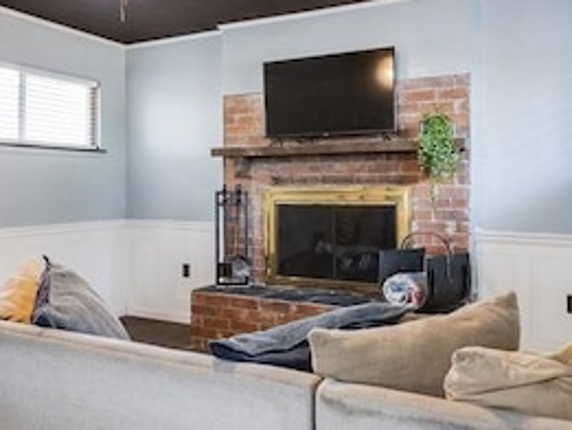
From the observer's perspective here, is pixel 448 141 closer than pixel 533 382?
No

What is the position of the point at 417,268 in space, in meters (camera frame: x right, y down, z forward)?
(0.80, 0.33, 3.99)

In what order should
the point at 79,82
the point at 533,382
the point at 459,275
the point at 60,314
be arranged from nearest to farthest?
the point at 533,382, the point at 60,314, the point at 459,275, the point at 79,82

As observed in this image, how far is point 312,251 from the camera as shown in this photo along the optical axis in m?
4.56

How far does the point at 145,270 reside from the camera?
5427 mm

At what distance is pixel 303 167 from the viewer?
15.1 feet

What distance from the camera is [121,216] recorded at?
216 inches

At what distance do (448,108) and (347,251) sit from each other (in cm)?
117

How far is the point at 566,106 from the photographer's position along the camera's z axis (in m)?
4.01

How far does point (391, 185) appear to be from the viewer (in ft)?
14.2

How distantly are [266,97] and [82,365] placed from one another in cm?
325

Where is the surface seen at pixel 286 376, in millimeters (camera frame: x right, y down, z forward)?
(-7, 373, 1467)

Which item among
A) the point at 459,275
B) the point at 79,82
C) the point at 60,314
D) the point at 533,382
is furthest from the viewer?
the point at 79,82

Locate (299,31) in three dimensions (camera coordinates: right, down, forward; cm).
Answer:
(8, -136, 461)

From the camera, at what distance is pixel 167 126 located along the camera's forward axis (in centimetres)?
530

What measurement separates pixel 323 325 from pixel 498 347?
449 millimetres

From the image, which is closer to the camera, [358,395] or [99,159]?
[358,395]

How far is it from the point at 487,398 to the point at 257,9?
12.2 ft

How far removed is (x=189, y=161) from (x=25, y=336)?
3533mm

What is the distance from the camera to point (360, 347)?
4.82 feet

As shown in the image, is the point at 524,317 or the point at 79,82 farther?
the point at 79,82

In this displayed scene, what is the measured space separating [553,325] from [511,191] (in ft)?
2.83

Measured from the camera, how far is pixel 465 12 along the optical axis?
4112 mm
